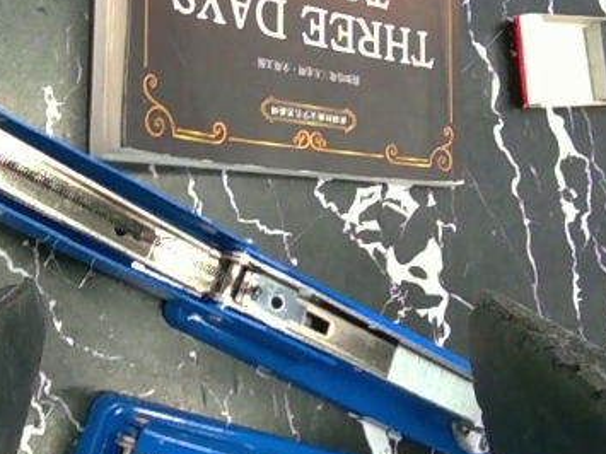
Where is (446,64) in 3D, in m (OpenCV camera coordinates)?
(0.054, -0.062, 0.285)

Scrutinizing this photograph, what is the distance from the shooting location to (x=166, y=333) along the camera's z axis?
228 mm

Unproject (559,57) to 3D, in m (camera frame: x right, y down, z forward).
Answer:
(0.111, -0.074, 0.326)

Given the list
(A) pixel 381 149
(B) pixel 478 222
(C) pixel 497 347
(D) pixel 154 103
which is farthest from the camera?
(B) pixel 478 222

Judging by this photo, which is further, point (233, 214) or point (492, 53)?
point (492, 53)

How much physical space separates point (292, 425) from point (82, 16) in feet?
0.488

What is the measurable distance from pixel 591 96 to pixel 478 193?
8.0 centimetres

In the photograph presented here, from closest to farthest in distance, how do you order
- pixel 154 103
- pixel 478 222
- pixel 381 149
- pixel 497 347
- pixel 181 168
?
pixel 497 347 < pixel 154 103 < pixel 181 168 < pixel 381 149 < pixel 478 222

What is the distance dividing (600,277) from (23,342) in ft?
0.924

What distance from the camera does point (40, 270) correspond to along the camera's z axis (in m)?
0.207

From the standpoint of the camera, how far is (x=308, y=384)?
0.809ft

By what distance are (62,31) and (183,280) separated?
82mm

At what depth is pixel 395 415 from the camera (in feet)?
0.875

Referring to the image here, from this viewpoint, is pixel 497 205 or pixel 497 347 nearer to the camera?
pixel 497 347

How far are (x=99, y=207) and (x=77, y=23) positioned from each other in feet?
0.199

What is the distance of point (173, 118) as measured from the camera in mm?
210

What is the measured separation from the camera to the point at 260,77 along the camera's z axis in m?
0.235

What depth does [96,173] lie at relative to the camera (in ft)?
0.635

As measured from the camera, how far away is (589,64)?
336mm

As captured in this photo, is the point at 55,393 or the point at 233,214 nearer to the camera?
the point at 55,393

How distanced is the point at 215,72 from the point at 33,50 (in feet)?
0.176

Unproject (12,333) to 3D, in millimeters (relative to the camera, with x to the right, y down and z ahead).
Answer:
(-52, 19, 131)

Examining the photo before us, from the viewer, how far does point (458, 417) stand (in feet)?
0.852
